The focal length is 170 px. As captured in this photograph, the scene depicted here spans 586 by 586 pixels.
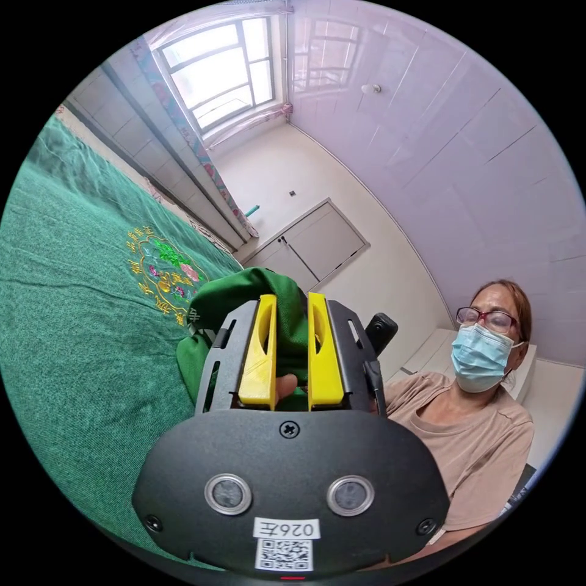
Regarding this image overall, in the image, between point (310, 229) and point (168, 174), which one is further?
point (310, 229)

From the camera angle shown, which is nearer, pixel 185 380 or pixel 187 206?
pixel 185 380

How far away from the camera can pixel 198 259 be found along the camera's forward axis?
0.600 metres

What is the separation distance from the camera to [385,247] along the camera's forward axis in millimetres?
3072

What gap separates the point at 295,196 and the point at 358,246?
5.049 feet

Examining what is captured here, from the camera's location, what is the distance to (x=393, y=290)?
10.018 ft

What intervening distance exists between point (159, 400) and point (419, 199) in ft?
11.815

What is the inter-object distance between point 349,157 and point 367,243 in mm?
1896

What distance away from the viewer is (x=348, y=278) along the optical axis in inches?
119.47

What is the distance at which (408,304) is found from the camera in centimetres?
306.5

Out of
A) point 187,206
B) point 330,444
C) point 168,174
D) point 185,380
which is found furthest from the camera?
point 187,206

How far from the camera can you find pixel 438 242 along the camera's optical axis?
8.100ft

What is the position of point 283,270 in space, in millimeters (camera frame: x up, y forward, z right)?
(483, 2915, -218)

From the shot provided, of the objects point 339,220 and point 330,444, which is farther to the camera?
point 339,220

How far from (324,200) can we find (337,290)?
1.785 metres

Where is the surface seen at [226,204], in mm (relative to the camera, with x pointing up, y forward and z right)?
(1134, 1782, -841)

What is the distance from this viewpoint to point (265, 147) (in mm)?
2862

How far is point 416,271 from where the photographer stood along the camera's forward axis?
3.092 m

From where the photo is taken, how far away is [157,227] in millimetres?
407

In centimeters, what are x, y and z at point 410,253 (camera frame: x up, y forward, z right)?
(95.6, 309.7, 241.7)

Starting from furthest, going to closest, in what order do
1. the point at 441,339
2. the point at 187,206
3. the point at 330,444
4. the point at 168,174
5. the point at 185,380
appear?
the point at 441,339 → the point at 187,206 → the point at 168,174 → the point at 185,380 → the point at 330,444

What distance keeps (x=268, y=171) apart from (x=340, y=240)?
2.059m

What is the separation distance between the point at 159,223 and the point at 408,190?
11.404 feet
